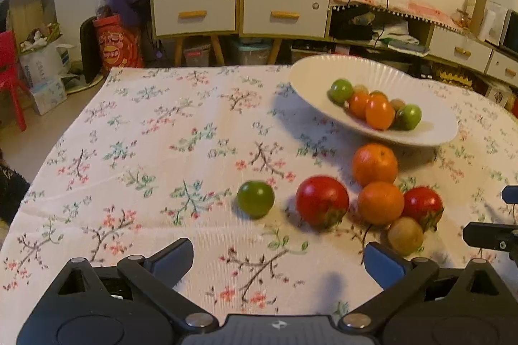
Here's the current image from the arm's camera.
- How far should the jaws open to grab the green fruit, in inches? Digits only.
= 1.1
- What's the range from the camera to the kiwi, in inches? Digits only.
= 7.0
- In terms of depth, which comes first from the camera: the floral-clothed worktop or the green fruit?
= green fruit
